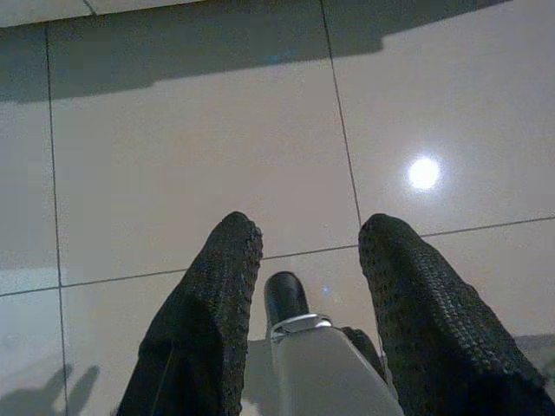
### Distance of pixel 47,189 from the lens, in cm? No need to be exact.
about 67 cm

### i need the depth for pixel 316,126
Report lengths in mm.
about 681 mm

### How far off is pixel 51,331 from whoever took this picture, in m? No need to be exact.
about 0.66 m

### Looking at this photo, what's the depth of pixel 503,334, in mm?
about 61 mm

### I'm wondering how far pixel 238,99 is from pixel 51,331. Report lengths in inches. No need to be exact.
about 22 in

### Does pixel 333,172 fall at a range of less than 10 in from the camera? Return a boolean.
false

